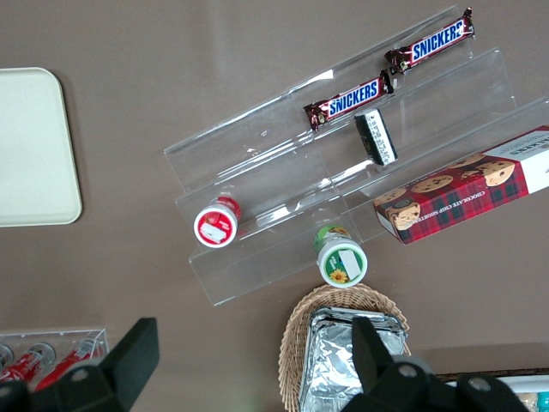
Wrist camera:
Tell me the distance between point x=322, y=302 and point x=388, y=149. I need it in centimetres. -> They're about 30.6 centimetres apart.
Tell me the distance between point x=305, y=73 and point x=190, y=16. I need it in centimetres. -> They're about 19.6 centimetres apart.
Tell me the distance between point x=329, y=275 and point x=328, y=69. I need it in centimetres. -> They're about 33.2 centimetres apart.
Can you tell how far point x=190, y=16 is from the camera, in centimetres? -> The depth is 52.4 centimetres.
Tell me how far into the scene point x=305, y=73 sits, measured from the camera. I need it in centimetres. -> Its depth is about 53.8 centimetres.
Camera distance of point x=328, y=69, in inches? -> Around 21.1 inches.
